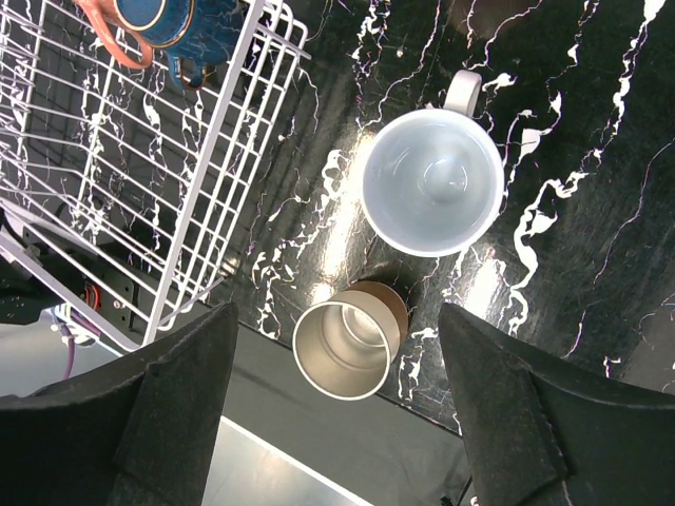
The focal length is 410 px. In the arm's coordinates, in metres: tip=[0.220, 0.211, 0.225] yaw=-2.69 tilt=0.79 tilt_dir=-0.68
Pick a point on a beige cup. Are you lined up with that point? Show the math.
Beige cup: at (348, 336)
Going straight down, the gripper lands at: (414, 258)
Error right in the image ≈ -0.077 m
Error up in the image ≈ -0.090 m
Image right, in the arm's axes = (cos(yaw), sin(yaw)) = (cos(-2.69), sin(-2.69)) = (-0.900, -0.436)
Image up, in the arm's axes = (-sin(yaw), cos(yaw)) = (0.436, -0.900)
Move = error right × image right + error up × image up = -0.077 × (-0.900, -0.436) + (-0.090) × (0.436, -0.900) = (0.030, 0.115) m
Target = tip + move = (0.220, 0.211) + (0.030, 0.115) = (0.250, 0.326) m
Distance to move = √(0.030² + 0.115²) = 0.119 m
Lined up (within 0.02 m)? 0.119 ≥ 0.02, so no
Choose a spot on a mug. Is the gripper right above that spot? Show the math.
Mug: at (432, 181)
Going straight down, the gripper lands at: (414, 258)
Error right in the image ≈ -0.004 m
Error up in the image ≈ 0.047 m
Image right, in the arm's axes = (cos(yaw), sin(yaw)) = (cos(-2.69), sin(-2.69)) = (-0.900, -0.436)
Image up, in the arm's axes = (-sin(yaw), cos(yaw)) = (0.436, -0.900)
Move = error right × image right + error up × image up = -0.004 × (-0.900, -0.436) + 0.047 × (0.436, -0.900) = (0.024, -0.041) m
Target = tip + move = (0.220, 0.211) + (0.024, -0.041) = (0.244, 0.170) m
Distance to move = √(0.024² + (-0.041)²) = 0.048 m
Lined up (within 0.02 m)? 0.048 ≥ 0.02, so no
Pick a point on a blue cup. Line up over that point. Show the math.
Blue cup: at (197, 31)
Going straight down, the gripper lands at: (414, 258)
Error right in the image ≈ -0.170 m
Error up in the image ≈ 0.159 m
Image right, in the arm's axes = (cos(yaw), sin(yaw)) = (cos(-2.69), sin(-2.69)) = (-0.900, -0.436)
Image up, in the arm's axes = (-sin(yaw), cos(yaw)) = (0.436, -0.900)
Move = error right × image right + error up × image up = -0.170 × (-0.900, -0.436) + 0.159 × (0.436, -0.900) = (0.222, -0.069) m
Target = tip + move = (0.220, 0.211) + (0.222, -0.069) = (0.442, 0.142) m
Distance to move = √(0.222² + (-0.069)²) = 0.232 m
Lined up before moving (within 0.02 m)? 0.232 ≥ 0.02, so no
